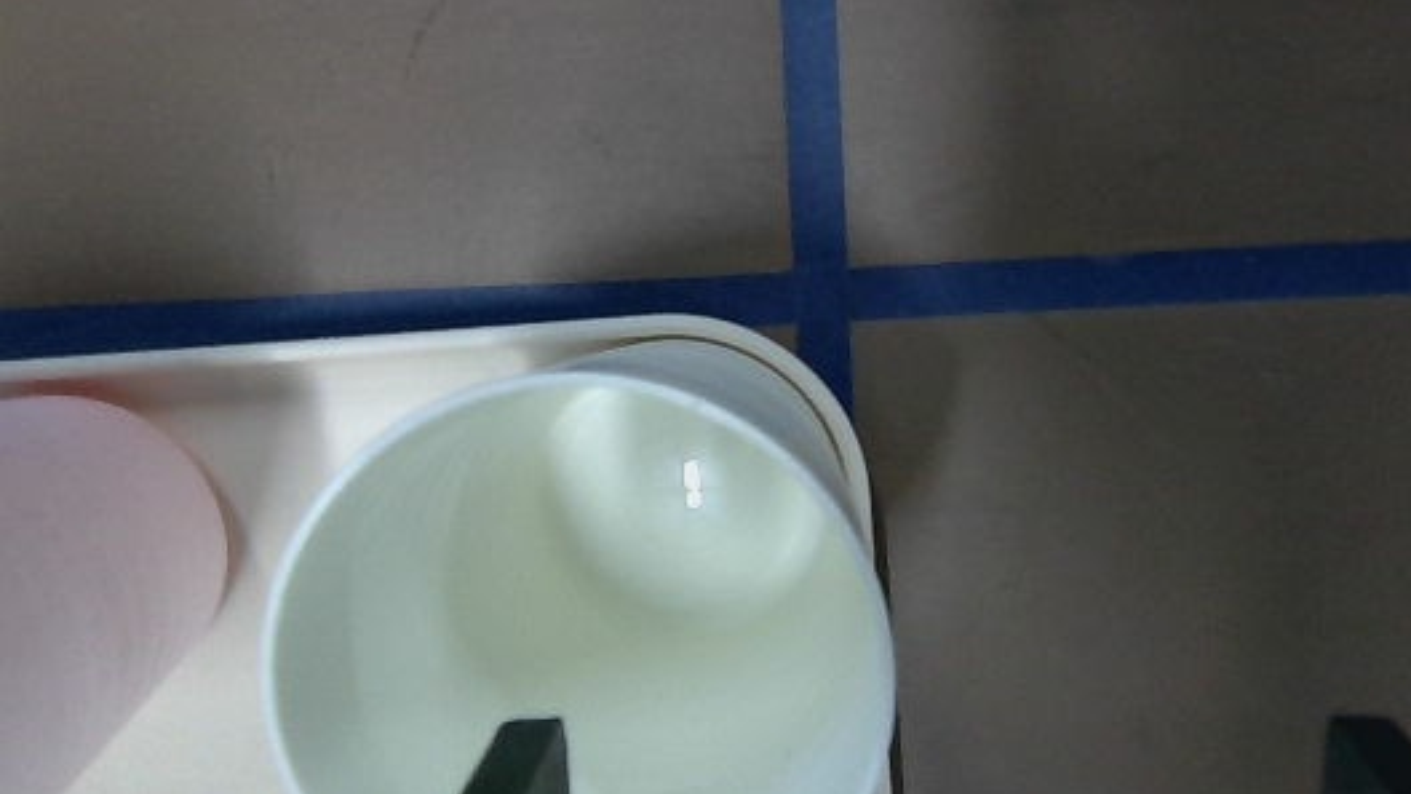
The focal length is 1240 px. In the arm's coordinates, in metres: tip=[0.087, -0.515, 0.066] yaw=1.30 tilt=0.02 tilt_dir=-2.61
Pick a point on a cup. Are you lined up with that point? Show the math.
Cup: pixel (607, 541)
Where the gripper would land: (935, 564)
Offset right in the picture ≈ -0.062 m
Offset up in the picture ≈ 0.006 m
Picture right, in the arm's axes = (cos(yaw), sin(yaw)) = (cos(1.30), sin(1.30)) = (0.267, 0.964)
Picture up, in the arm's axes = (-sin(yaw), cos(yaw)) = (-0.964, 0.267)
Move = offset right × picture right + offset up × picture up = -0.062 × (0.267, 0.964) + 0.006 × (-0.964, 0.267) = (-0.022, -0.058) m
New position = tip + move = (0.087, -0.515) + (-0.022, -0.058) = (0.065, -0.573) m
Length of the move = √((-0.022)² + (-0.058)²) = 0.062 m
Lined up (within 0.02 m)? 0.062 ≥ 0.02, so no
